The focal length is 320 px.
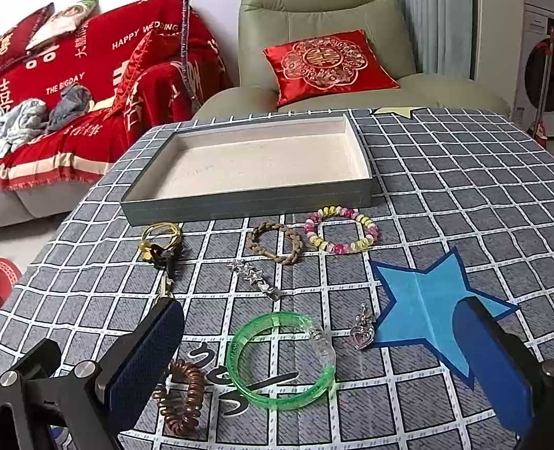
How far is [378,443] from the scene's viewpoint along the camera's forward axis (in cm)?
15.2

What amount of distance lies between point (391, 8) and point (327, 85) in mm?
657

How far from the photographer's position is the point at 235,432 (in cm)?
17.3

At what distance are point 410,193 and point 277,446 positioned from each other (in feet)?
0.97

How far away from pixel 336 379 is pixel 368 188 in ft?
0.65

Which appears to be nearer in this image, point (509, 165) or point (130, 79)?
point (509, 165)

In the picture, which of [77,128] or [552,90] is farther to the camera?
[552,90]

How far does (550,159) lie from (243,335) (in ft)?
1.66

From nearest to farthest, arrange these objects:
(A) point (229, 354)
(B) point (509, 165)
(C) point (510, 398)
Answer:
(C) point (510, 398)
(A) point (229, 354)
(B) point (509, 165)

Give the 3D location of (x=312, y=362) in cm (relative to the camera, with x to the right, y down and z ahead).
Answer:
(2.3, 9.6, 20.8)

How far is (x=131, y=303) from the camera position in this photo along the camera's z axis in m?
0.27

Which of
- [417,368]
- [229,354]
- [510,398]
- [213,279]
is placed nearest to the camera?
[510,398]

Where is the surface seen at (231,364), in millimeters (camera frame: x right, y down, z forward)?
(-34, 98, 209)

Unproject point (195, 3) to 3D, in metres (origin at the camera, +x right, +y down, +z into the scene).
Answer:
(-0.521, -1.267, 1.488)

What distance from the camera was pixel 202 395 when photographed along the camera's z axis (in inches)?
7.69

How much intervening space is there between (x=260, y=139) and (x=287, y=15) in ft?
3.38

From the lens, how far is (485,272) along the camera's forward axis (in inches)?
9.28

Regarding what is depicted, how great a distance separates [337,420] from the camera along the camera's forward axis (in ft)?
0.56

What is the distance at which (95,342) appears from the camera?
0.24m

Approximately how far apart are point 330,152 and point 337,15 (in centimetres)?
109.6

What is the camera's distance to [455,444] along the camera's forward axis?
0.14 meters

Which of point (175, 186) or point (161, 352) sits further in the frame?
point (175, 186)

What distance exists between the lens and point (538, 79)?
122.0 cm
